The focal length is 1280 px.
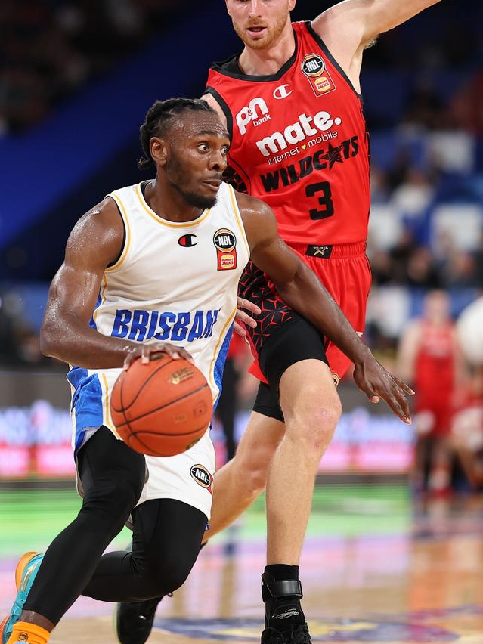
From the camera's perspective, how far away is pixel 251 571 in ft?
24.2

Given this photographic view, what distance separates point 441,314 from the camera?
13236 mm

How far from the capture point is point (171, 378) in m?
3.79

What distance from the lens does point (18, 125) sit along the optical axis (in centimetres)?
1744

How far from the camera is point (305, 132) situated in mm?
5085

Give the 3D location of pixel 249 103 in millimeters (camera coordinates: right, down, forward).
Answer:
(33, -876, 5114)

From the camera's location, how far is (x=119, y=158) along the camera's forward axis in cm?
1849

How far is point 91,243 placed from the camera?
4.16m

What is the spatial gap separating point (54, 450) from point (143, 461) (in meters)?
6.61

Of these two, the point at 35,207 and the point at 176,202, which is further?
the point at 35,207

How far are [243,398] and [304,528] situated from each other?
23.1 ft

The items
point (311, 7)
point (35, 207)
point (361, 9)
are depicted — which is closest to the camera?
point (361, 9)

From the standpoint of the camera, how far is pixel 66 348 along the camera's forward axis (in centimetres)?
395

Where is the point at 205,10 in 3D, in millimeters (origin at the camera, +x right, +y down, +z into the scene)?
(-582, -5110, 20831)

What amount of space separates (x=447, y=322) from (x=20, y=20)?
9.04 metres

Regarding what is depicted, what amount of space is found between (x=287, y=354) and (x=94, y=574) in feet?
3.61

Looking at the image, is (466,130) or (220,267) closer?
(220,267)

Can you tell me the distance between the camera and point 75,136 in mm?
18126

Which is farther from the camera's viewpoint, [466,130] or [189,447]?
[466,130]

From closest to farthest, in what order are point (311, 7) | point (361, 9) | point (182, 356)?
point (182, 356) < point (361, 9) < point (311, 7)

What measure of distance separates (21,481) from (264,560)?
3.21m

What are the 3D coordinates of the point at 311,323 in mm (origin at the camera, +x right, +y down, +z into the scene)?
(266, 4, 4876)

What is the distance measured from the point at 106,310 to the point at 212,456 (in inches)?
25.3
